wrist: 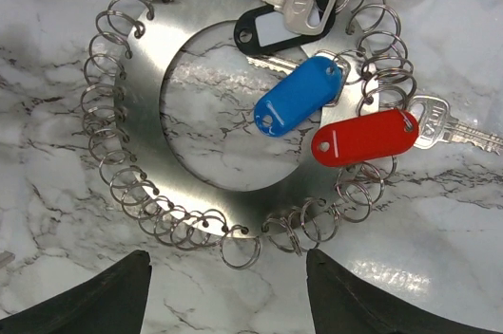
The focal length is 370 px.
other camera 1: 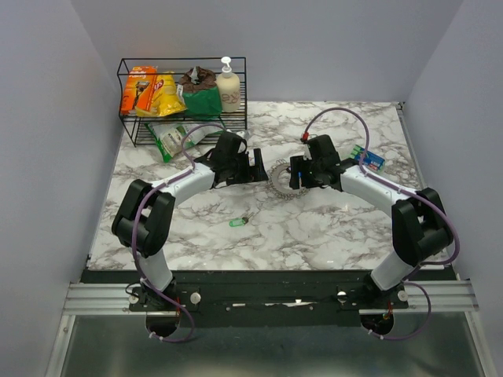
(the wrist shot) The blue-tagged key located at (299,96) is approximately 22 millimetres in width.
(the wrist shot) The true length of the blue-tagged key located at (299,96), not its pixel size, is 50 millimetres.
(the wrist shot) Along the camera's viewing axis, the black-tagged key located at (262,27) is 181 millimetres out.
